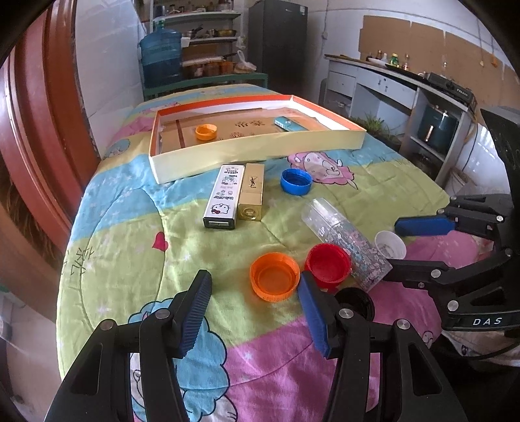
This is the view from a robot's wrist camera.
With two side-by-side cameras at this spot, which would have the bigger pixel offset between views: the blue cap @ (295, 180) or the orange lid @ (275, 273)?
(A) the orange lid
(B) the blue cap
(A)

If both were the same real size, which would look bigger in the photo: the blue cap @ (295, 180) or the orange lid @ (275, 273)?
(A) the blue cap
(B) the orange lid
(B)

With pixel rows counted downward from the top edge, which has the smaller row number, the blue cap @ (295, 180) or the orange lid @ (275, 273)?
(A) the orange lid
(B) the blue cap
(B)

